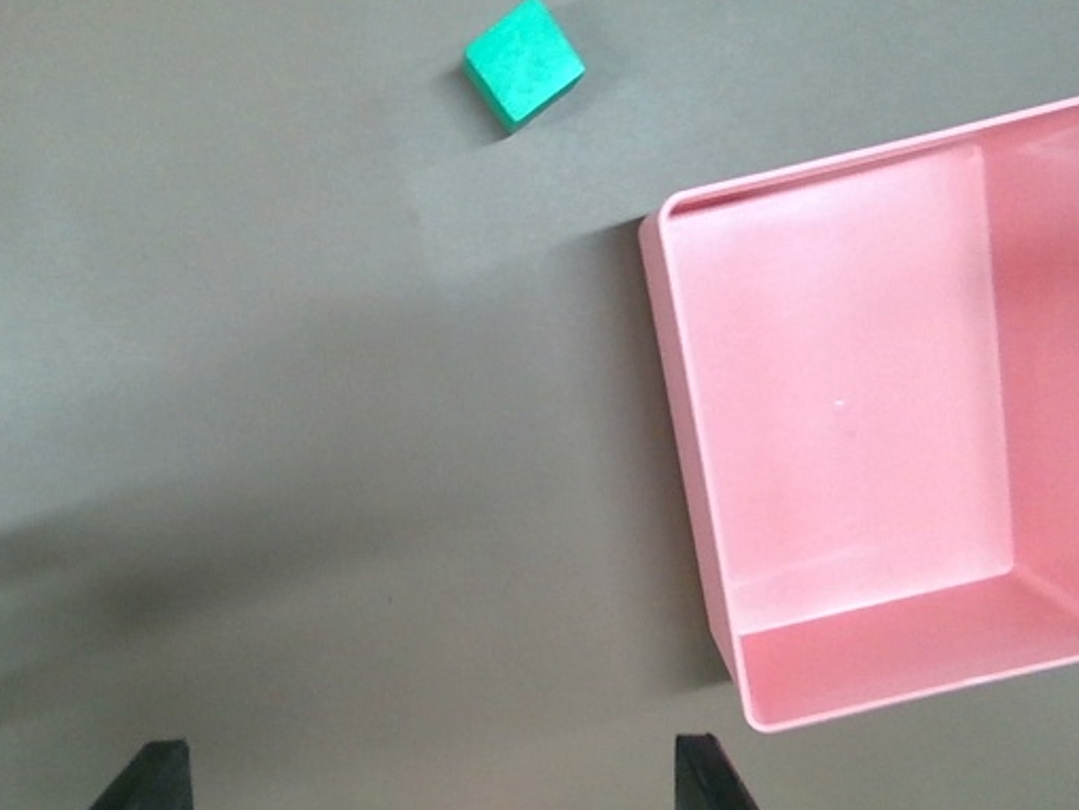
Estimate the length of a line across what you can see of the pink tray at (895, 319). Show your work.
True size ≈ 32.7 cm
Opposite edges: (876, 150), (974, 681)
Size in the image = √((974 - 876)² + (681 - 150)²) = 540 px
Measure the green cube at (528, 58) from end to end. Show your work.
True size ≈ 5.4 cm
Opposite edges: (482, 95), (562, 32)
Size in the image = √((562 - 482)² + (95 - 32)²) = 102 px
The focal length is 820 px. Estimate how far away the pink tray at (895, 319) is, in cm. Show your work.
Depth = focal length × true size / size in the image = 820 × 32.7 / 540 = 49.7 cm
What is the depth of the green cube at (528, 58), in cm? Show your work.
Depth = focal length × true size / size in the image = 820 × 5.4 / 102 = 43.4 cm
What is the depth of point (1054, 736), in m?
0.62
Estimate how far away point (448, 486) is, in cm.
55.3
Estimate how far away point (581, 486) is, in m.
0.56
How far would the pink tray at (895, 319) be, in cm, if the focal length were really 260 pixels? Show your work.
Depth = focal length × true size / size in the image = 260 × 32.7 / 540 = 15.7 cm
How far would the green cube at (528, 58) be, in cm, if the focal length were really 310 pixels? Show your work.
Depth = focal length × true size / size in the image = 310 × 5.4 / 102 = 16.4 cm
